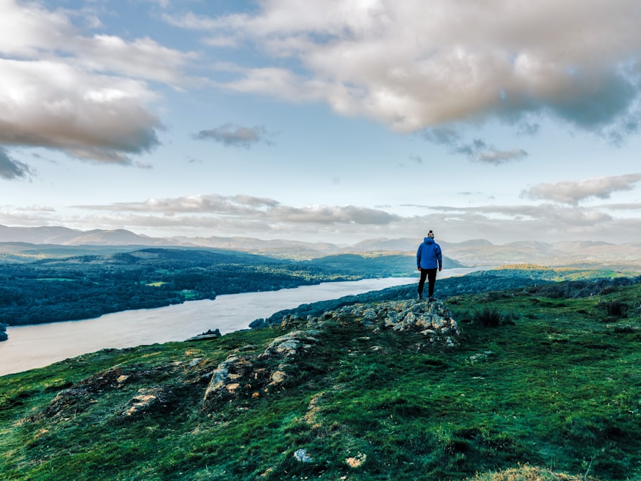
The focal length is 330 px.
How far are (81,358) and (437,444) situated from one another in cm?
3633

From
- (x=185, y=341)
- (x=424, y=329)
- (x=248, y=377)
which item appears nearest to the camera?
(x=248, y=377)

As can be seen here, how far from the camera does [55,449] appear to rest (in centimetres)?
1374

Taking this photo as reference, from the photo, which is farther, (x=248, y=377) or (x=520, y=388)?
(x=248, y=377)

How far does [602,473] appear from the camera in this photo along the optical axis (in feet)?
27.7

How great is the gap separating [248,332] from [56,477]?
91.9ft

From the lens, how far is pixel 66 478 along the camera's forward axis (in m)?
11.5

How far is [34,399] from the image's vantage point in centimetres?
2165

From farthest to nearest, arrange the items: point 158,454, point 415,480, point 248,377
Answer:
point 248,377
point 158,454
point 415,480

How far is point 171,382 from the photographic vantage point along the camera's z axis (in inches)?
767

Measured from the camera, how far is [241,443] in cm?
1171

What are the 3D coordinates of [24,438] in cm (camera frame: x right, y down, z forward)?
(-1319, 893, 1531)

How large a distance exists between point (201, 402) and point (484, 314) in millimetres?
21170

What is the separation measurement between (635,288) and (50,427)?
66.1m

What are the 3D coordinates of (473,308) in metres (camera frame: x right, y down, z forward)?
(15.48, 7.06, 33.28)

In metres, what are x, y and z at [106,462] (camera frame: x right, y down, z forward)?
(-7.60, 7.94, 12.10)

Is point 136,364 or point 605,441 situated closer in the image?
point 605,441

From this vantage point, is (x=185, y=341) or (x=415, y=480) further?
(x=185, y=341)

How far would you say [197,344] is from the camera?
33.5 meters

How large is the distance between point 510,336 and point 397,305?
8.67m

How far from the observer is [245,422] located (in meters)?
13.4

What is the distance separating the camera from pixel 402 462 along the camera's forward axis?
9.47 metres

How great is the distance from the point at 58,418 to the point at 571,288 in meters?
84.6
